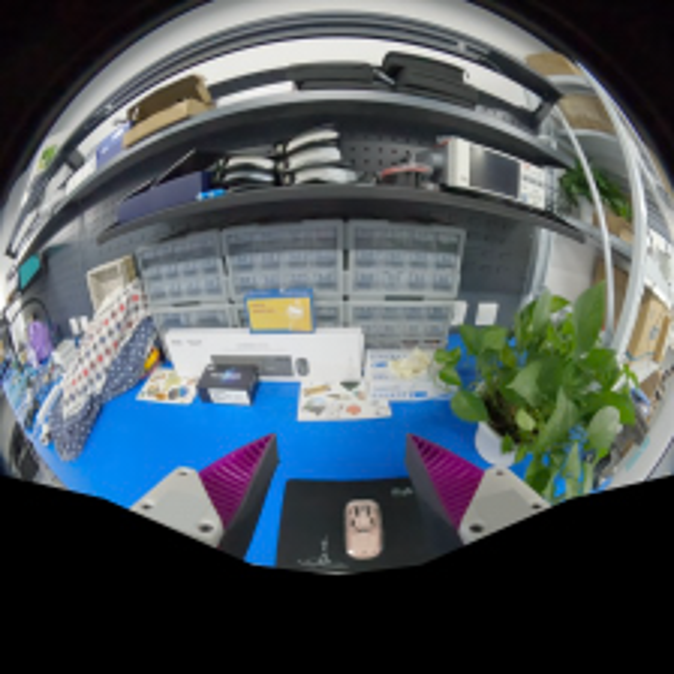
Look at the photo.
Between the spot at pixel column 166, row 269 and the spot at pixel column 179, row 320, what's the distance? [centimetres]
15.4cm.
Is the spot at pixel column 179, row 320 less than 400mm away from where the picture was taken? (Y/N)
N.
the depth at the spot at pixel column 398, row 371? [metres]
0.585m.
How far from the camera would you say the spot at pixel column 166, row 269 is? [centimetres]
58.8cm.
